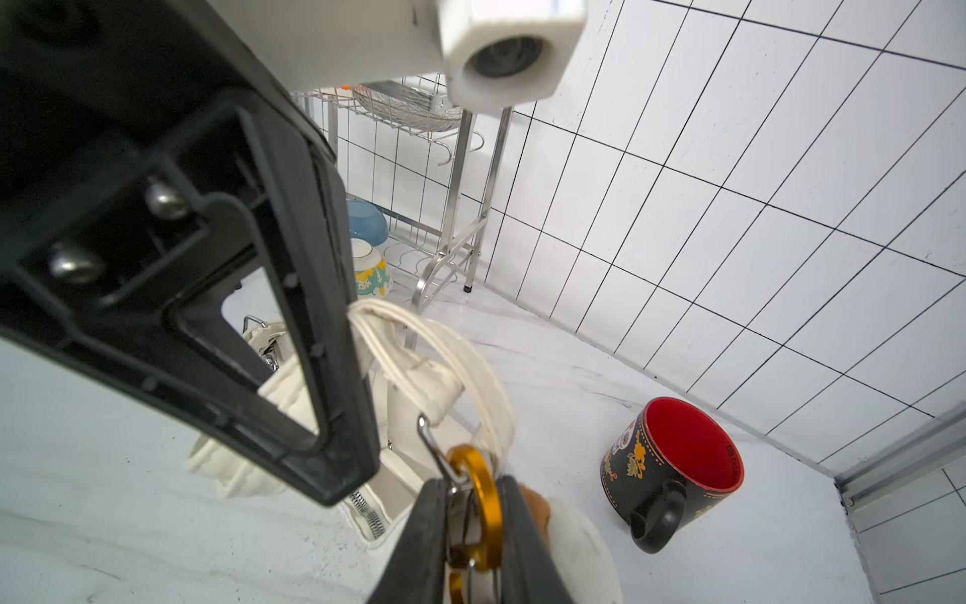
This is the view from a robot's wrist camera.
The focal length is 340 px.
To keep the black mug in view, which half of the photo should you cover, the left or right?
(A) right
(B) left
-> (B)
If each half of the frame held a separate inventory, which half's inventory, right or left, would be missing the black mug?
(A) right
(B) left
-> (B)
